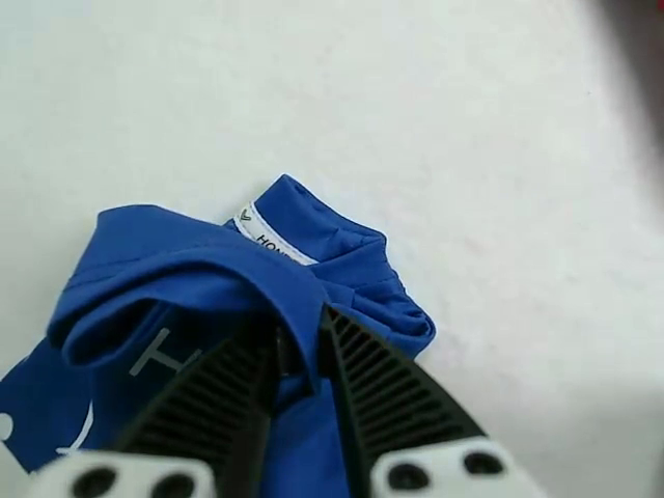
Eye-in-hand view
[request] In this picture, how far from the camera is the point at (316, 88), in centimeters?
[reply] The point at (316, 88) appears at a camera distance of 17.7 centimeters.
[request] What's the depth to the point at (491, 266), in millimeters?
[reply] The depth of the point at (491, 266) is 177 millimeters.
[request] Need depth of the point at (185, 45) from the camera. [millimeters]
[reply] The distance between the lens and the point at (185, 45) is 179 millimeters.
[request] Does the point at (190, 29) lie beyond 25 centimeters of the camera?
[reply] No.
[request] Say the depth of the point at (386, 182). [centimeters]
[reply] The point at (386, 182) lies at roughly 17.7 centimeters from the camera.
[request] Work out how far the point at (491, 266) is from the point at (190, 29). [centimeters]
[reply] Measured in 3D, the distance from the point at (491, 266) to the point at (190, 29) is 14.4 centimeters.
